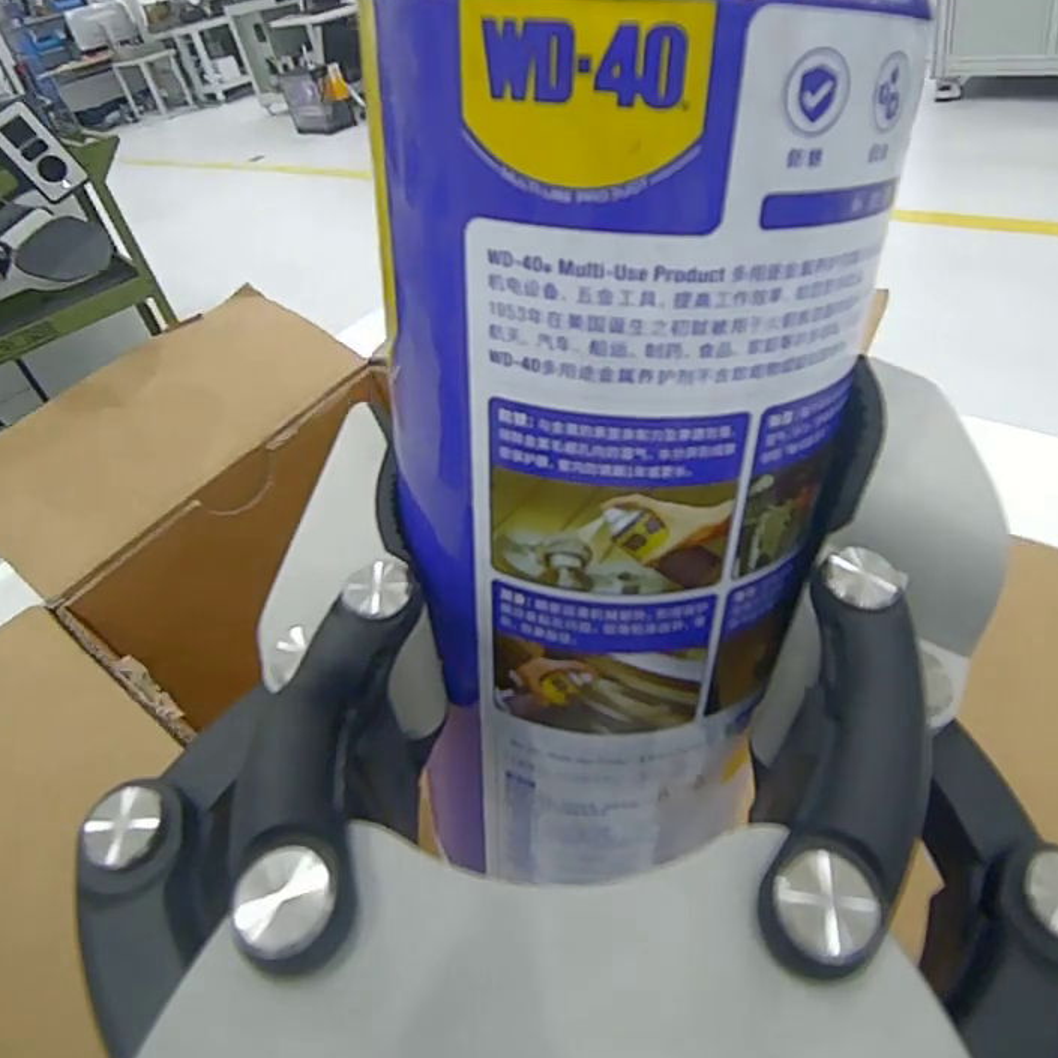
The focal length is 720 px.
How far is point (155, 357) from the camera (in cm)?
47.3
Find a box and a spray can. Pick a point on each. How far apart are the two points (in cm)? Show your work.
Box: at (149, 501), depth ~ 40.5 cm
Spray can: at (649, 11), depth ~ 5.7 cm
Difference in the image plane ~ 25.7 cm
Depth difference = 40.5 - 5.7 = 34.8 cm
Distance = sqrt(difference in the image plane**2 + depth difference**2) = sqrt(25.7**2 + 34.8**2) = 43.3 cm
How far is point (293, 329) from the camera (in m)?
0.500
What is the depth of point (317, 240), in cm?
316.7
